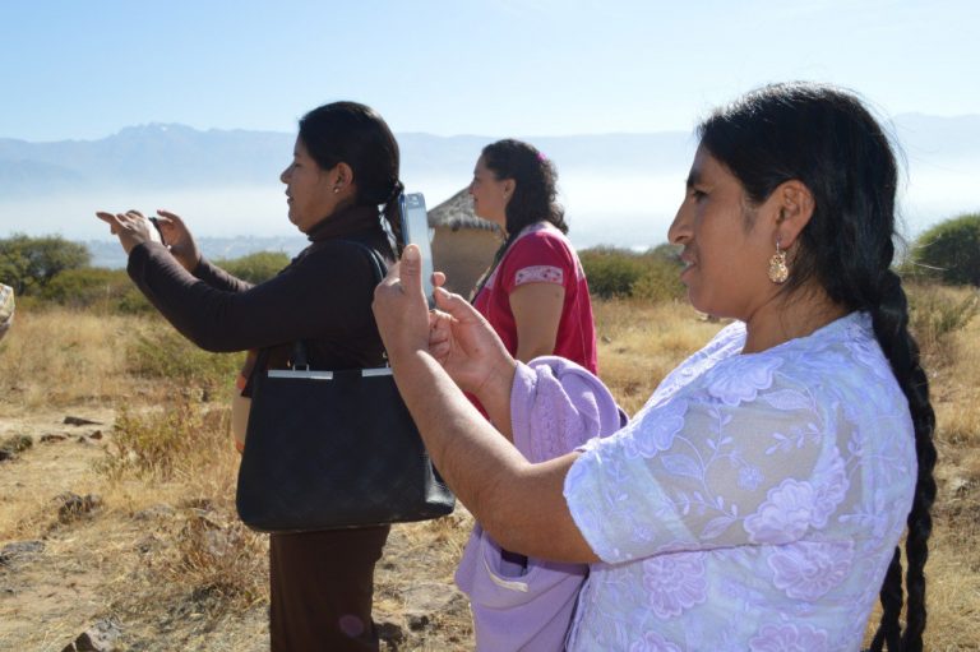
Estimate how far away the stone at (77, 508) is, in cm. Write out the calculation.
Endpoints: (57, 514), (102, 501)
Physical span ≈ 27.4 cm
Span in pixels = √((102 - 57)² + (514 - 501)²) = 47 px
Focal length ≈ 890 px
Depth = focal length · physical span / span in pixels = 890 · 27.4 / 47 = 518.9 cm
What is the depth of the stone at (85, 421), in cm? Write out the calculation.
Endpoints: (64, 417), (102, 424)
Physical span ≈ 35.6 cm
Span in pixels = √((102 - 64)² + (424 - 417)²) = 39 px
Depth = focal length · physical span / span in pixels = 890 · 35.6 / 39 = 812.4 cm
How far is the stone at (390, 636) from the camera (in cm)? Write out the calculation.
Endpoints: (377, 635), (407, 635)
Physical span ≈ 11.9 cm
Span in pixels = 407 - 377 = 30 px
Depth = focal length · physical span / span in pixels = 890 · 11.9 / 30 = 353.0 cm
